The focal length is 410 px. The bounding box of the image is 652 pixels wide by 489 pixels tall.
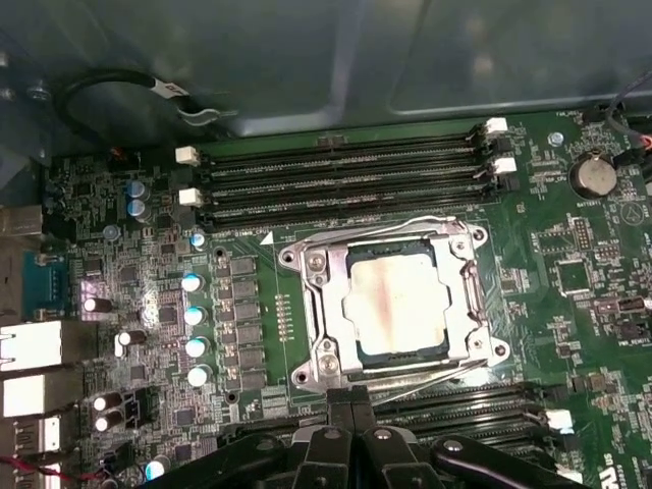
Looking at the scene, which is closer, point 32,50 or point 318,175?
point 32,50

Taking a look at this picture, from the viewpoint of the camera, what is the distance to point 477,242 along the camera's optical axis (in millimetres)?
199

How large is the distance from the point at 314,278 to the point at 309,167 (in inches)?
2.15

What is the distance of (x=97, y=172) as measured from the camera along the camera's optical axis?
0.20m

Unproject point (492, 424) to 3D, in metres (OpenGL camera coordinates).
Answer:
(0.076, -0.079, -0.181)

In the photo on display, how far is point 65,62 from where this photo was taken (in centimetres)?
13.6

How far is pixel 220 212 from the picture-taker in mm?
194

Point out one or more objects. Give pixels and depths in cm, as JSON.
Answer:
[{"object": "green motherboard", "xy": [255, 295], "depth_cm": 18.5}, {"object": "cpu cover", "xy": [328, 324], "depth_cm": 18.4}]

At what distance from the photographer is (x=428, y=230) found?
0.20 m

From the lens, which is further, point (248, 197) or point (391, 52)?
point (248, 197)

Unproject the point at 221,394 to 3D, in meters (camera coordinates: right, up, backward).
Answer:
(-0.046, -0.066, -0.181)

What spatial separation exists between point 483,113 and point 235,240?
143 mm

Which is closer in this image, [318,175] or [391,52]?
[391,52]

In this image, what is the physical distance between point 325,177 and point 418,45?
72mm

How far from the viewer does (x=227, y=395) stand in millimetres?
181

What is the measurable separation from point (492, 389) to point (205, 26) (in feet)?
0.62

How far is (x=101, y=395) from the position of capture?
0.553ft

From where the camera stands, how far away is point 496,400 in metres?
0.18
